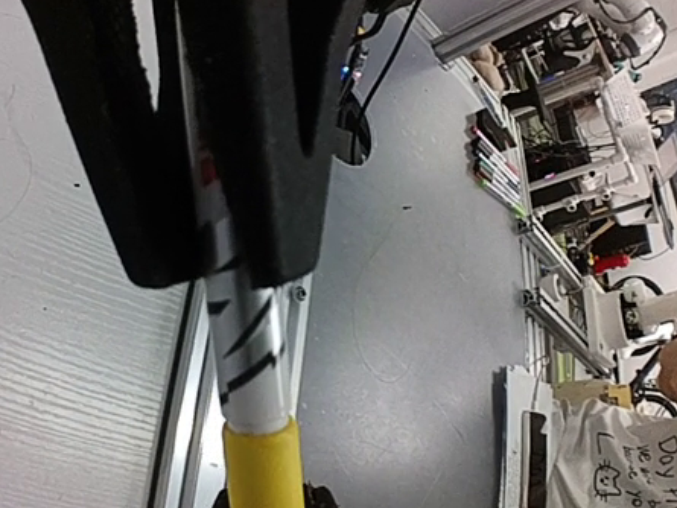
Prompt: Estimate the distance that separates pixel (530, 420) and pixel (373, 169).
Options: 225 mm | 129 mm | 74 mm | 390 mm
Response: 390 mm

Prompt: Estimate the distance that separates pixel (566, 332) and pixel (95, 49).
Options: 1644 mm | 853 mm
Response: 853 mm

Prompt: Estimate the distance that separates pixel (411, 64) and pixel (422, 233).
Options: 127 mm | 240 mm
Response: 240 mm

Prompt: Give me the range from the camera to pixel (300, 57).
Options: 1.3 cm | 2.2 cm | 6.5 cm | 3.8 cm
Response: 6.5 cm

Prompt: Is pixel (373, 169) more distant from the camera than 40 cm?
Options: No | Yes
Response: Yes

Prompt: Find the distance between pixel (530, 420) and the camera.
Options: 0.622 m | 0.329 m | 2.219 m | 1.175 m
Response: 0.622 m

